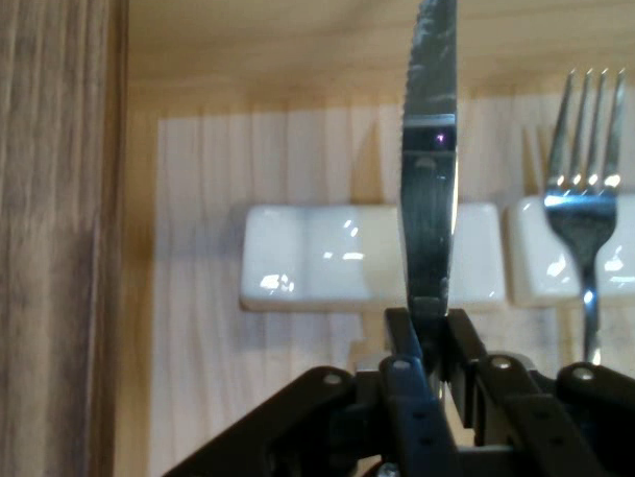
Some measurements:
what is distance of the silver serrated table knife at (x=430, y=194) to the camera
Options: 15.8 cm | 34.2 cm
15.8 cm
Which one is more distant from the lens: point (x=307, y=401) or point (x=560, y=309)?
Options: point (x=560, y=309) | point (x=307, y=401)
point (x=560, y=309)
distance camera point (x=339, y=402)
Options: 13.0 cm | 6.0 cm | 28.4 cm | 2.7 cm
13.0 cm
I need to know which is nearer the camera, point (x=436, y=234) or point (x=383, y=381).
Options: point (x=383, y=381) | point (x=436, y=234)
point (x=383, y=381)
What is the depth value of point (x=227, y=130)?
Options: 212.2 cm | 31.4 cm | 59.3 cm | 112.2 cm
31.4 cm
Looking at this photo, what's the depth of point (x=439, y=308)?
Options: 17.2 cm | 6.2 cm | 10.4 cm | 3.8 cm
17.2 cm
